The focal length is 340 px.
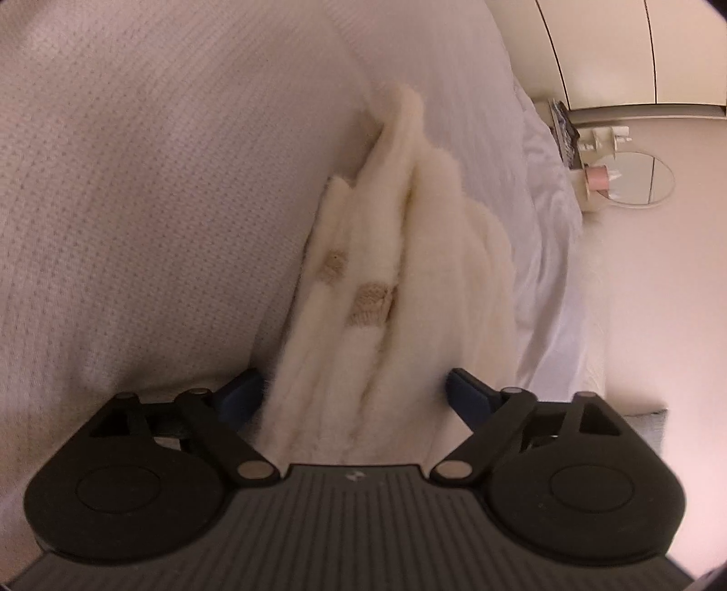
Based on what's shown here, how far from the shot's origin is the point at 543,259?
554 millimetres

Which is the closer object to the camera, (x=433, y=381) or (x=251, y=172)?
(x=251, y=172)

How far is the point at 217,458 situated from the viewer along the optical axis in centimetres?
6.2

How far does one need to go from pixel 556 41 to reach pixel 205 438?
1801 millimetres

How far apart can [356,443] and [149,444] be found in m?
0.08

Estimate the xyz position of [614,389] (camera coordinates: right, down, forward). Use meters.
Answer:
(0.981, 0.377, 0.974)

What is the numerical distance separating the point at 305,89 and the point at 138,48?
0.230 feet

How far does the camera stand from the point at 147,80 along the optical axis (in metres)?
0.06

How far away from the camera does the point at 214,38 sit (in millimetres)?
78

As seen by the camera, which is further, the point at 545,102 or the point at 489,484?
the point at 545,102

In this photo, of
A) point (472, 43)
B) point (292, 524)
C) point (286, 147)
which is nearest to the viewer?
point (292, 524)

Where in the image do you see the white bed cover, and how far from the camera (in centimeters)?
(159, 182), 7.7 centimeters

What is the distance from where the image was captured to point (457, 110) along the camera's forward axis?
25.2cm

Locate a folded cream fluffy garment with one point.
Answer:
(408, 291)

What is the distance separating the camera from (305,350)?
123 mm

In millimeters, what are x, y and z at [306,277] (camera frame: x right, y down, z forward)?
(-20, -5, 130)

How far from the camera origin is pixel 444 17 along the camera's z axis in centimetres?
25.1

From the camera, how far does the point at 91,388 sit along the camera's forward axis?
7.4 cm

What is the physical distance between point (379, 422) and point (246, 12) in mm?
158
